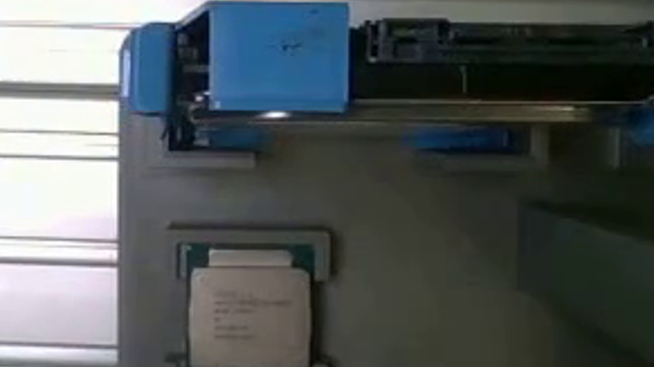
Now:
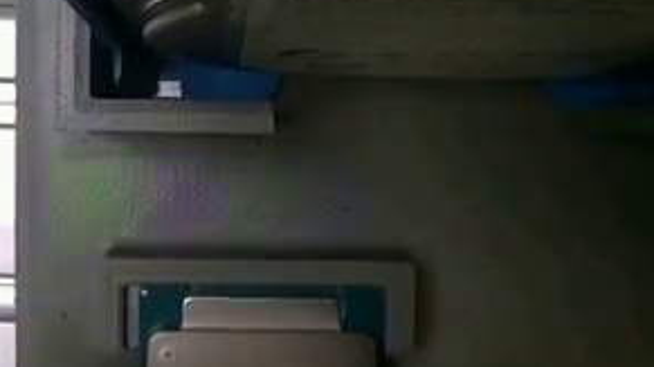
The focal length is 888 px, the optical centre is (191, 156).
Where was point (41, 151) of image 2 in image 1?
[133, 175]
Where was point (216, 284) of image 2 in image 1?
[226, 243]
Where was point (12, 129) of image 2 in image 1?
[114, 161]
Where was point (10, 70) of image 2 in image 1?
[112, 129]
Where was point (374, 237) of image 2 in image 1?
[310, 219]
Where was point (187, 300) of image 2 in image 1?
[211, 251]
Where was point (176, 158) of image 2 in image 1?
[204, 177]
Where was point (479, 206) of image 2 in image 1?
[366, 202]
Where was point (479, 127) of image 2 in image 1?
[366, 160]
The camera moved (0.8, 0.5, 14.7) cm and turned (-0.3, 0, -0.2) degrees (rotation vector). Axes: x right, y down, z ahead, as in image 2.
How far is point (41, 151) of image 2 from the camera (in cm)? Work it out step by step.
In image 1: (133, 175)
Lens distortion: small
With the camera's turn undone = (133, 175) rotated by (0.3, 0, 0.2) degrees = (133, 170)
Parallax in x = 133 - 41 = 92 px
Pixels from centre = 133 - 191 = -58 px
Depth = (focal length * move right - pixels from centre * move ahead) / parallax = (888 * 0.8 - (-58) * 14.7) / 92 = (710.4 - (-852.6)) / 92 = 1563 / 92 = 17.0 cm
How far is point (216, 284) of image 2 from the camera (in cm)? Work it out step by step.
In image 1: (226, 243)
Lens distortion: small
With the camera's turn undone = (226, 243) rotated by (0.3, 0, 0.2) degrees = (226, 238)
Parallax in y = 238 - 284 = -46 px
Pixels from centre = 238 - 156 = 82 px
Depth = (focal length * move down - pixels from centre * move ahead) / parallax = (888 * 0.5 - 82 * 14.7) / (-46) = (444 - 1205.4) / (-46) = -761.4 / (-46) = 16.6 cm
